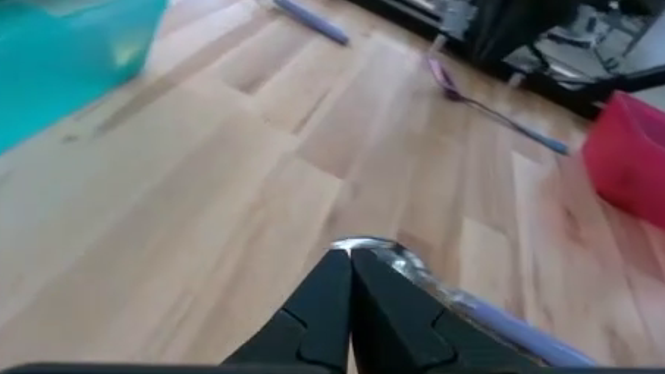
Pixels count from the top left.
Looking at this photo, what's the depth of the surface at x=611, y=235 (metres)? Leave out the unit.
0.404
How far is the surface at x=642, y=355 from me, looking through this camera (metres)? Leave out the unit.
0.300
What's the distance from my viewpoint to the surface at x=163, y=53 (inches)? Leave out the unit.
13.9
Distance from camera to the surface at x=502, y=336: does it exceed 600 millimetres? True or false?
false
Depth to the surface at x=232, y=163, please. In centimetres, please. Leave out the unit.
28.6
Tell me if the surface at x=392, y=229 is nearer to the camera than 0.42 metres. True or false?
true
